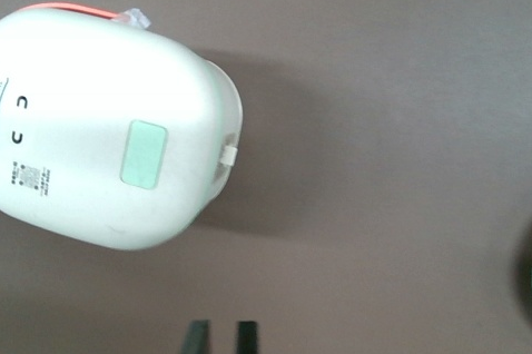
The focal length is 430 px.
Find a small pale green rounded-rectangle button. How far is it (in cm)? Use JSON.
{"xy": [143, 151], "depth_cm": 28.7}
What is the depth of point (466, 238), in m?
0.44
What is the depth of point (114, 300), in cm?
50.8
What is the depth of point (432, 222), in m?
0.45
